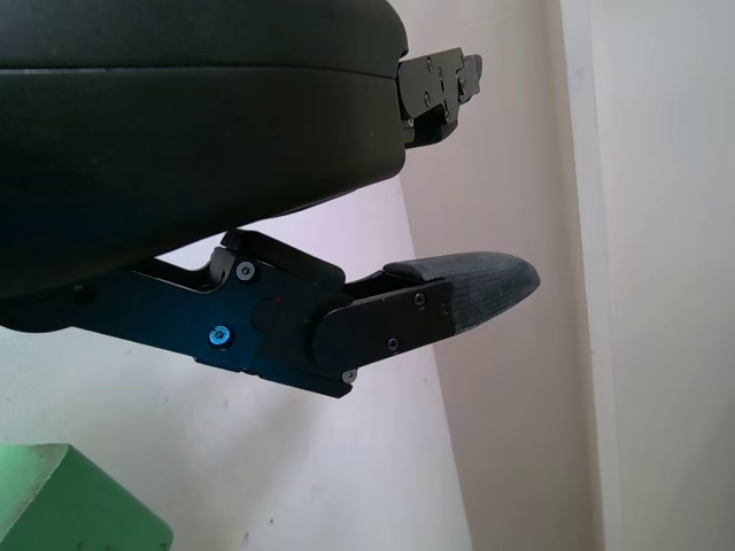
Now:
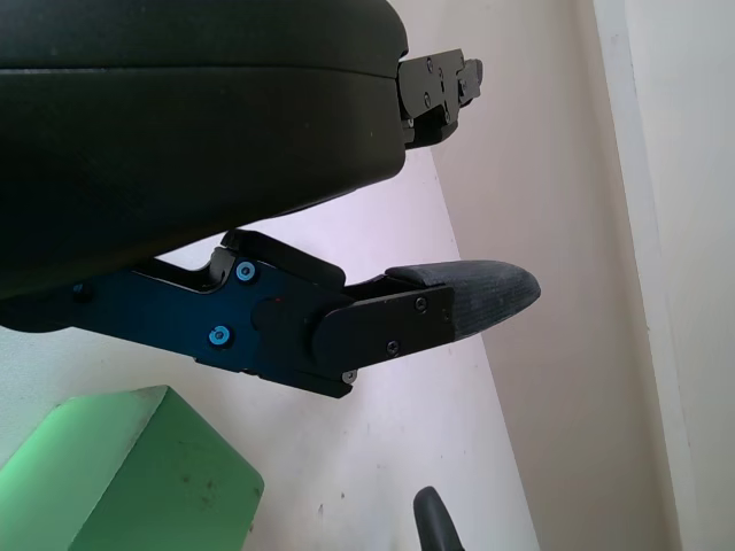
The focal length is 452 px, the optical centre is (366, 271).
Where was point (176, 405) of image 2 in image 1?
[77, 466]
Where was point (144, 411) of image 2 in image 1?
[38, 474]
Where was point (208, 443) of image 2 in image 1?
[111, 502]
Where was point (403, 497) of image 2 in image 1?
[336, 525]
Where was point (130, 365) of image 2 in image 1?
[43, 401]
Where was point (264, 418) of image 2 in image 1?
[193, 448]
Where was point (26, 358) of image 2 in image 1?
out of view
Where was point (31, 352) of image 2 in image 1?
out of view
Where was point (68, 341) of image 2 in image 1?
out of view
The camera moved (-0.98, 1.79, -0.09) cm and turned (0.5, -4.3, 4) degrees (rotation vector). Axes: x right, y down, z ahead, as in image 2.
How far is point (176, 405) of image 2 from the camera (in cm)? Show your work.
Match in image 1: (77, 466)
Lens distortion: small
Corrected for the turn = (77, 466) rotated by (-0.5, 4.3, -4) degrees = (135, 480)
Shift in y = 480 - 405 = 75 px
Pixels from centre = 480 - 271 = 209 px
Depth = (focal length * move down - pixels from centre * move ahead) / shift = (452 * 1.79 - 209 * (-0.09)) / 75 = (809.08 - (-18.81)) / 75 = 827.89 / 75 = 11.0 cm
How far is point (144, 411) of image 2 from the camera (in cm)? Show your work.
Match in image 1: (38, 474)
Lens distortion: small
Corrected for the turn = (38, 474) rotated by (-0.5, 4.3, -4) degrees = (100, 489)
Shift in y = 489 - 411 = 78 px
Pixels from centre = 489 - 271 = 218 px
Depth = (focal length * move down - pixels from centre * move ahead) / shift = (452 * 1.79 - 218 * (-0.09)) / 78 = (809.08 - (-19.62)) / 78 = 828.7 / 78 = 10.6 cm
